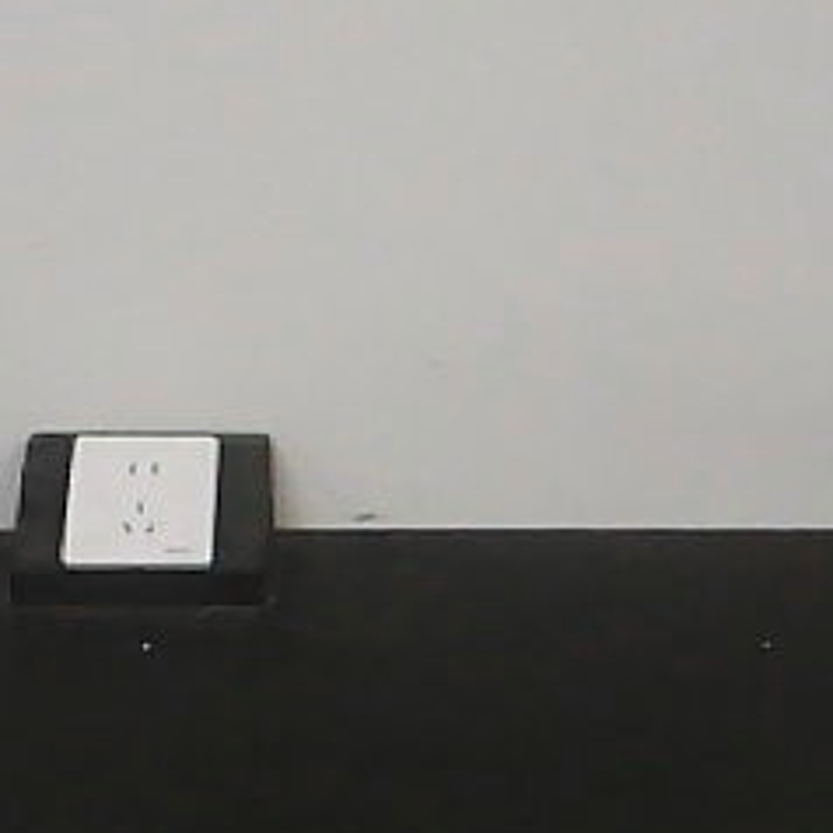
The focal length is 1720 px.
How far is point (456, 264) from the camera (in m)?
1.007
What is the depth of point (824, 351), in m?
1.025
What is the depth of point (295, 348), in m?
1.027
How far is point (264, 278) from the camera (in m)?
1.007
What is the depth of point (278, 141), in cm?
97.2
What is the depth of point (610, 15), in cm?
94.4
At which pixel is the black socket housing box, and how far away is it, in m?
(243, 575), 0.990 m
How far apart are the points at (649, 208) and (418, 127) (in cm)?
14.1
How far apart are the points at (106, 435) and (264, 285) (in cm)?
13.1
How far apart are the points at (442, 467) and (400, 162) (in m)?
0.193
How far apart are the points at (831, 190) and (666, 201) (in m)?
0.094
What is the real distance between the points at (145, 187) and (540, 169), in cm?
22.6
